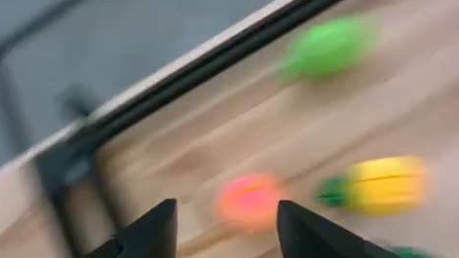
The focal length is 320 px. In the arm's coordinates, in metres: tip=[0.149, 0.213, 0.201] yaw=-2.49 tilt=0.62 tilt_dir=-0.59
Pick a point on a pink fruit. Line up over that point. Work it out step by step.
Pink fruit: pixel (248, 201)
Where the gripper would land: (257, 224)
Offset right in the image ≈ -0.006 m
Offset up in the image ≈ 0.022 m
Image right, in the arm's axes = (cos(yaw), sin(yaw)) = (cos(-2.49), sin(-2.49)) = (-0.795, -0.606)
Image up, in the arm's axes = (-sin(yaw), cos(yaw)) = (0.606, -0.795)
Move = offset right × image right + offset up × image up = -0.006 × (-0.795, -0.606) + 0.022 × (0.606, -0.795) = (0.018, -0.014) m
Goal = tip + move = (0.149, 0.213) + (0.018, -0.014) = (0.167, 0.199) m
Distance to move = √(0.018² + (-0.014)²) = 0.023 m
Lined up already (within 0.02 m)? 0.023 ≥ 0.02, so no
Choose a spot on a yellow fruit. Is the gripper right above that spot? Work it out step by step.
Yellow fruit: pixel (384, 183)
Where the gripper would land: (257, 224)
Offset right in the image ≈ 0.102 m
Offset up in the image ≈ 0.030 m
Image right, in the arm's axes = (cos(yaw), sin(yaw)) = (cos(-2.49), sin(-2.49)) = (-0.795, -0.606)
Image up, in the arm's axes = (-sin(yaw), cos(yaw)) = (0.606, -0.795)
Move = offset right × image right + offset up × image up = 0.102 × (-0.795, -0.606) + 0.030 × (0.606, -0.795) = (-0.063, -0.086) m
Goal = tip + move = (0.149, 0.213) + (-0.063, -0.086) = (0.086, 0.127) m
Distance to move = √((-0.063)² + (-0.086)²) = 0.107 m
Lined up (within 0.02 m)? 0.107 ≥ 0.02, so no
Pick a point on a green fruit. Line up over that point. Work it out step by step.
Green fruit: pixel (328, 47)
Where the gripper would land: (257, 224)
Offset right in the image ≈ 0.070 m
Offset up in the image ≈ 0.150 m
Image right, in the arm's axes = (cos(yaw), sin(yaw)) = (cos(-2.49), sin(-2.49)) = (-0.795, -0.606)
Image up, in the arm's axes = (-sin(yaw), cos(yaw)) = (0.606, -0.795)
Move = offset right × image right + offset up × image up = 0.070 × (-0.795, -0.606) + 0.150 × (0.606, -0.795) = (0.035, -0.162) m
Goal = tip + move = (0.149, 0.213) + (0.035, -0.162) = (0.184, 0.051) m
Distance to move = √(0.035² + (-0.162)²) = 0.166 m
Lined up already (within 0.02 m)? 0.166 ≥ 0.02, so no
